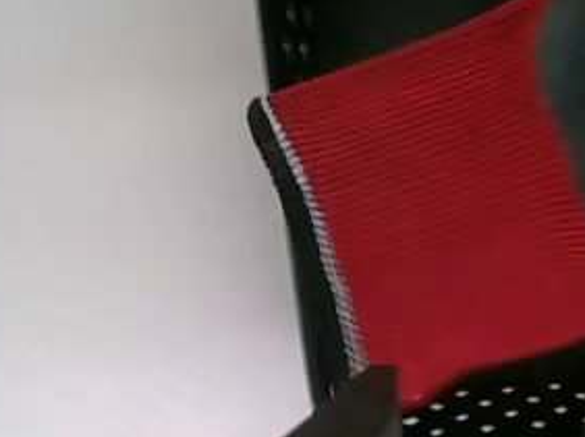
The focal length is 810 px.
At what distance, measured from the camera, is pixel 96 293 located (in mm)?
300

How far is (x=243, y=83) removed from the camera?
28.4 cm

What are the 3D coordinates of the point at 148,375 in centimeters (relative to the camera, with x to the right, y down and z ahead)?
(-5.1, 5.7, 29.8)

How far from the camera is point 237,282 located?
0.288m

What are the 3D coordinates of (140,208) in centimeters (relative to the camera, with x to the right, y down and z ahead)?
(-5.2, -0.3, 29.4)

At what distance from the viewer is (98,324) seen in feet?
0.987

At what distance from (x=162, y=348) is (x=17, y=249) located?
0.208 ft

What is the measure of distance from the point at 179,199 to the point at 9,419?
106mm

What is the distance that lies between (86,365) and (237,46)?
12.7 centimetres

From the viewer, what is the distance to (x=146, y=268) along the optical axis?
295 mm

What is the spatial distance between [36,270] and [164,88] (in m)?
0.081

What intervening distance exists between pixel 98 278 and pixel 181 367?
43 mm

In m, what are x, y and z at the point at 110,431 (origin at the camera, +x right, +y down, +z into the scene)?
(-0.065, 0.079, 0.304)

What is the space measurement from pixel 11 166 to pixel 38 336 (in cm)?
6.2

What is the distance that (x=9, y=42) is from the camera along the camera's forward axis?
301 millimetres

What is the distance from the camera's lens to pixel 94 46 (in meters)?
0.294

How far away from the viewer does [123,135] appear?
29.3cm

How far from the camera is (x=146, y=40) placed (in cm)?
28.9
